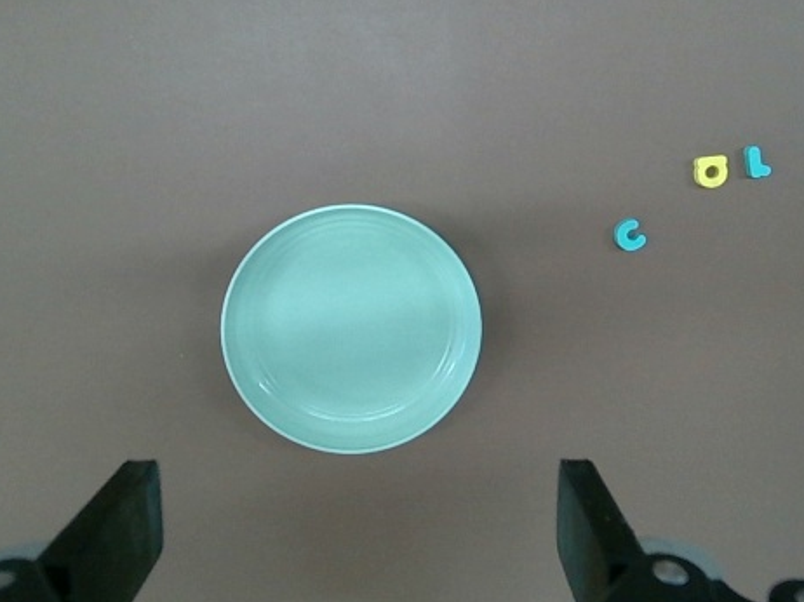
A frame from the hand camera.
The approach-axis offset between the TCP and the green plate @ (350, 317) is 36.7 cm.
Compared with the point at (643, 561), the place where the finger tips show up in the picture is higher.
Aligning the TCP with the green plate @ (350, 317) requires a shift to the left.
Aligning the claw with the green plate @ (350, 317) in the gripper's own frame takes 3.2 cm to the left and 4.7 cm down.
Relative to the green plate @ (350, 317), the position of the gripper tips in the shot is lower.
